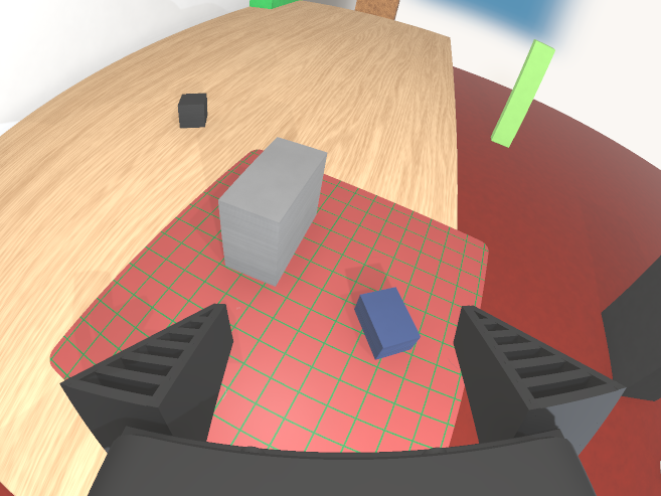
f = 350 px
Input: Find the depth of pixel (24, 371). (in m) Just the number.
Output: 0.221
Input: how far away is pixel (339, 323) from the camera in this shot
(in m) Just the number.
Output: 0.318
Input: What distance is there between pixel (311, 358) and the block near (271, 209)? (in m) Just the number.
Output: 0.130
Input: What's the length of the vector from pixel (24, 371) to pixel (626, 421)? (in m) Just the number.
Output: 2.092
Input: Compared with pixel (311, 358), is pixel (589, 232) farther from the camera? Yes or no?
Output: Yes.
Input: From the camera, how far is the block near (271, 209)? (in m) Just the number.
Output: 0.276
Input: What distance is pixel (72, 195) from the camera at? (in m) Just the number.
Output: 0.365
